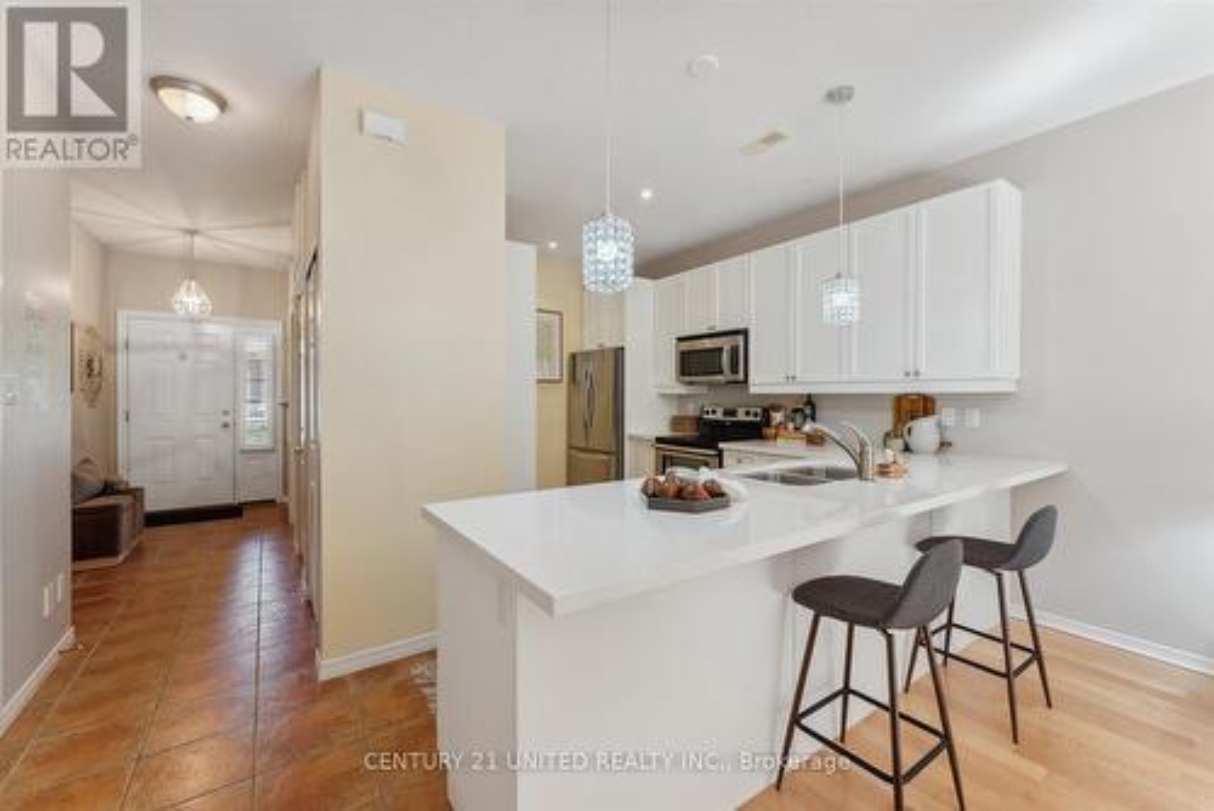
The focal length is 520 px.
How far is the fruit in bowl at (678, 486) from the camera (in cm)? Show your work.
Opposite edges: (641, 486), (725, 491)
True span ≈ 26.3 cm
Apparent span = √((725 - 641)² + (491 - 486)²) = 84 px
Depth = focal length · true span / apparent span = 520 · 26.3 / 84 = 162.8 cm
